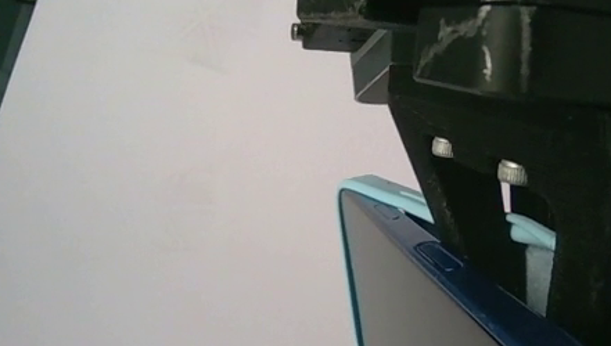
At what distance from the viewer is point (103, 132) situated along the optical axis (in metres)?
0.653

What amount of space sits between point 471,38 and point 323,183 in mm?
457

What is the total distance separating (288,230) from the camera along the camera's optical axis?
0.530m

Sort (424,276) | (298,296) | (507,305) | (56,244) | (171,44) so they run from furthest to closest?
(56,244)
(171,44)
(298,296)
(424,276)
(507,305)

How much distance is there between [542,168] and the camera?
2.92 inches

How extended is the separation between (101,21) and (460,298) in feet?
2.082

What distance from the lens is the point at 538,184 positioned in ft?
0.250

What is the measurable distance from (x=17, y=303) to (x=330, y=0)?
2.374ft

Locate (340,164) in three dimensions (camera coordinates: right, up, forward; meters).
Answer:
(0.031, 0.008, 0.508)

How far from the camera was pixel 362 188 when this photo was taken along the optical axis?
0.159 metres

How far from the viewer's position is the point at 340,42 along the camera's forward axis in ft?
0.533

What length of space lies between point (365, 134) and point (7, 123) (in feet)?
1.467

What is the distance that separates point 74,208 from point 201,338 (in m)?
0.208

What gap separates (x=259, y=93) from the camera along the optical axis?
0.552 metres

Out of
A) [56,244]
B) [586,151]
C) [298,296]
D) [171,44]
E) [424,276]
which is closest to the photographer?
[586,151]

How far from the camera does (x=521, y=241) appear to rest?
0.380 feet

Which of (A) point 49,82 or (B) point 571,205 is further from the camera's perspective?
(A) point 49,82

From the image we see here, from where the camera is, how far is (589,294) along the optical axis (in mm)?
76

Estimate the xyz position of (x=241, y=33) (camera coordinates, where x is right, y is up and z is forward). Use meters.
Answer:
(-0.056, 0.128, 0.567)

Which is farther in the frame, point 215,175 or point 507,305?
point 215,175

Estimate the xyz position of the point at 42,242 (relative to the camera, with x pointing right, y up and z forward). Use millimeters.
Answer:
(-279, -76, 693)

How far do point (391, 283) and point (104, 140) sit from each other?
564mm

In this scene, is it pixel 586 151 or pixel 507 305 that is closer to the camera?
pixel 586 151
